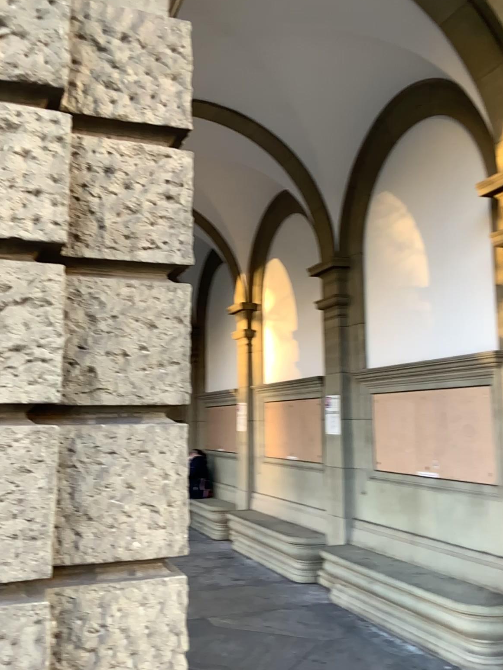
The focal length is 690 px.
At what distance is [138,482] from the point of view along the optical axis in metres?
2.33

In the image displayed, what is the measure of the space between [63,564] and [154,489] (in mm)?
368

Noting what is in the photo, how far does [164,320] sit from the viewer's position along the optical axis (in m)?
2.42

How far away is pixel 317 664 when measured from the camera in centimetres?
478

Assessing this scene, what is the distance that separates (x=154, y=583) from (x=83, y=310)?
0.94m

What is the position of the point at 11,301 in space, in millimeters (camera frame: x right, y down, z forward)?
(-735, -104, 2098)

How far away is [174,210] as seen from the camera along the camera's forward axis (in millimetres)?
2476

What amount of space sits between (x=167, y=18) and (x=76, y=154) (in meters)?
0.72

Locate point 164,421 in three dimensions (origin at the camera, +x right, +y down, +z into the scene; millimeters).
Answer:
(-301, 297, 2379)

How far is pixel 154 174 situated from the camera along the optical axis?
2.47 m

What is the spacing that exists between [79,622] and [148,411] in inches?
27.4

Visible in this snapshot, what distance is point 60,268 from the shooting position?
229 cm

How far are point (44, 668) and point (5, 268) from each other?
46.6 inches

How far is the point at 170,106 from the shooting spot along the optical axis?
250cm

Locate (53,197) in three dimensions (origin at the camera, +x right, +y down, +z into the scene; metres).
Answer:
(-0.64, -0.44, 2.19)

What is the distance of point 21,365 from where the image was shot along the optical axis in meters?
2.09

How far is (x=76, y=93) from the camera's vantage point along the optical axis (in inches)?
92.3
